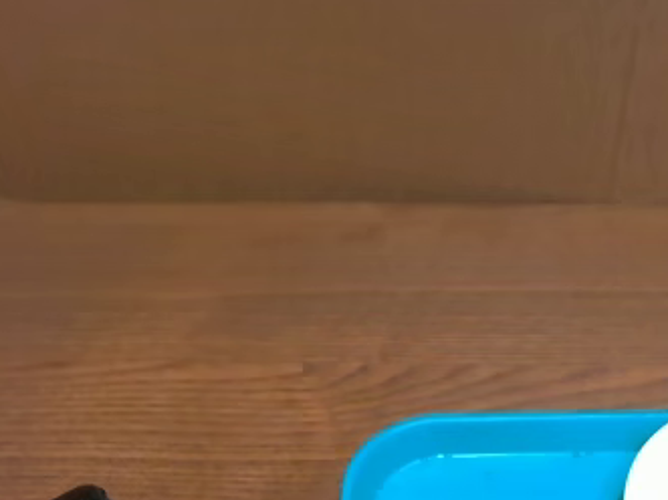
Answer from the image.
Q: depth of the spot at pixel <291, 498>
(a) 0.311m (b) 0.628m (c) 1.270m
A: a
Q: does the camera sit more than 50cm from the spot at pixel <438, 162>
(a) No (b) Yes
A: b
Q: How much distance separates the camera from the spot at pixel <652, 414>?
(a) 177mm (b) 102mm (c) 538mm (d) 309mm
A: d
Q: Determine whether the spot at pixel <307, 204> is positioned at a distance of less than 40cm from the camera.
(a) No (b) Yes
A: a
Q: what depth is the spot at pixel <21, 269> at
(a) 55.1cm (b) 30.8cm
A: a
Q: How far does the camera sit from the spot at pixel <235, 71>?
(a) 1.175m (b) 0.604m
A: b
